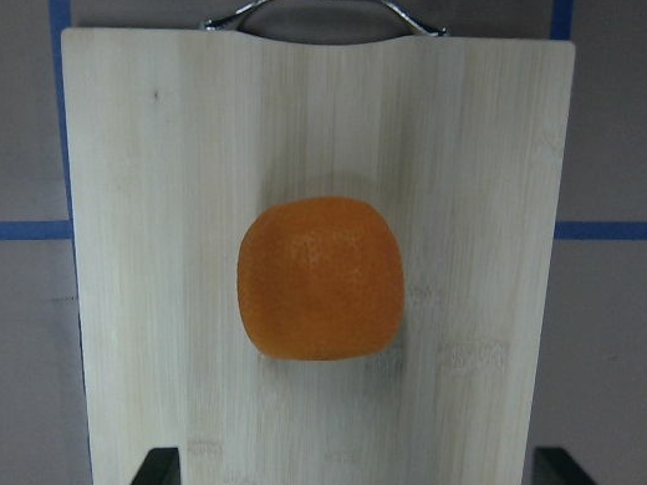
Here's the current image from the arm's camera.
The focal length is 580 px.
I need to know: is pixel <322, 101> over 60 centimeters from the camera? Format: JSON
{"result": false}
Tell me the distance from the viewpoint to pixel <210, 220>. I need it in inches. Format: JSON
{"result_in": 11.1}
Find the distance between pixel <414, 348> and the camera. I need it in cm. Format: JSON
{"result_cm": 30.1}
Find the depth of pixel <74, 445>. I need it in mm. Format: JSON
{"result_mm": 321}
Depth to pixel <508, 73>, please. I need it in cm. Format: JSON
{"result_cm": 27.5}
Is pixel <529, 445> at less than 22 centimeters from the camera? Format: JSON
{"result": false}
